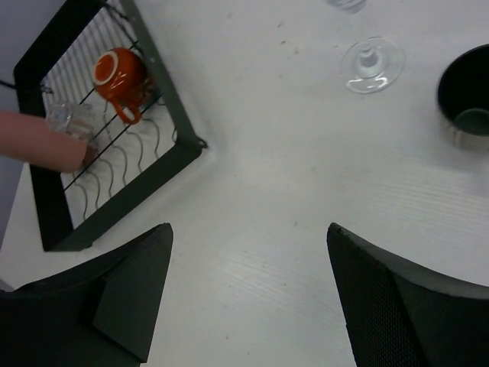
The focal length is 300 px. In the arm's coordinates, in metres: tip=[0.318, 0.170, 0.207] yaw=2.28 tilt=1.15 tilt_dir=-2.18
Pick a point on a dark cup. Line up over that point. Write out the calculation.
Dark cup: at (464, 82)
Spot straight below the gripper: (338, 238)
Gap right in the image ≈ 0.117 m
Gap up in the image ≈ 0.115 m
Image right, in the arm's axes = (cos(yaw), sin(yaw)) = (cos(2.28), sin(2.28)) = (-0.651, 0.759)
Image up, in the arm's axes = (-sin(yaw), cos(yaw)) = (-0.759, -0.651)
Move = gap right × image right + gap up × image up = 0.117 × (-0.651, 0.759) + 0.115 × (-0.759, -0.651) = (-0.163, 0.014) m
Target = tip + move = (0.318, 0.170) + (-0.163, 0.014) = (0.155, 0.184) m
Distance to move = √((-0.163)² + 0.014²) = 0.164 m
Lined up before moving (within 0.02 m)? 0.164 ≥ 0.02, so no
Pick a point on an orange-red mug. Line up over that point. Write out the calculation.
Orange-red mug: at (123, 82)
Spot straight below the gripper: (338, 238)
Gap right in the image ≈ -0.259 m
Gap up in the image ≈ 0.212 m
Image right, in the arm's axes = (cos(yaw), sin(yaw)) = (cos(2.28), sin(2.28)) = (-0.651, 0.759)
Image up, in the arm's axes = (-sin(yaw), cos(yaw)) = (-0.759, -0.651)
Move = gap right × image right + gap up × image up = -0.259 × (-0.651, 0.759) + 0.212 × (-0.759, -0.651) = (0.008, -0.335) m
Target = tip + move = (0.318, 0.170) + (0.008, -0.335) = (0.326, -0.165) m
Distance to move = √(0.008² + (-0.335)²) = 0.335 m
Lined up before moving (within 0.02 m)? 0.335 ≥ 0.02, so no
